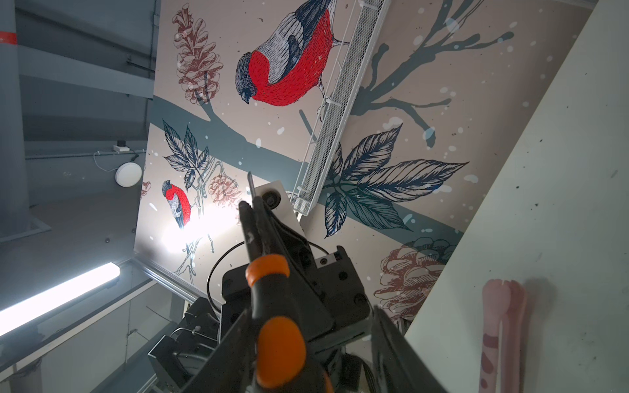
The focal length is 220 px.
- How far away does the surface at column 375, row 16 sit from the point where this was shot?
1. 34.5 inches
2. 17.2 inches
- 2
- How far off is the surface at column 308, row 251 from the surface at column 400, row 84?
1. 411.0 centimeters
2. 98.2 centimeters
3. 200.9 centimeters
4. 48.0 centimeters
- 4
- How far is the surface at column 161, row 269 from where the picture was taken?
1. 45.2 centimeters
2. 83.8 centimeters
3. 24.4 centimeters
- 2
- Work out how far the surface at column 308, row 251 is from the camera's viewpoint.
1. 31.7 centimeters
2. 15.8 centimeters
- 2
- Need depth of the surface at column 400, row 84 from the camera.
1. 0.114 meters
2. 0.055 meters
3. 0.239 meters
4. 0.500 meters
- 4
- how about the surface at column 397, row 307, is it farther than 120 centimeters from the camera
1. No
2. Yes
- 1
